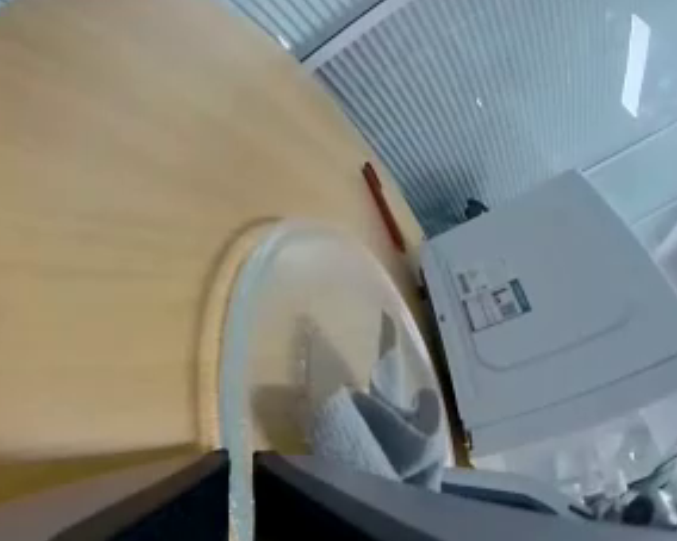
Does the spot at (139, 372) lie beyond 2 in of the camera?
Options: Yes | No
Yes
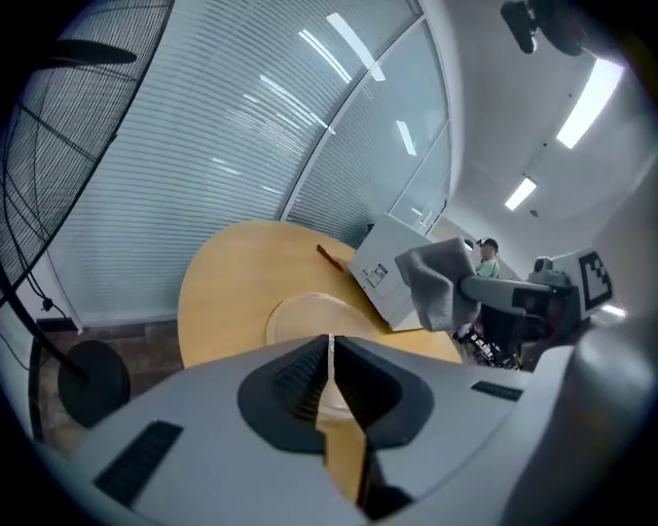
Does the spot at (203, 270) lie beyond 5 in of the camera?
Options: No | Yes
Yes
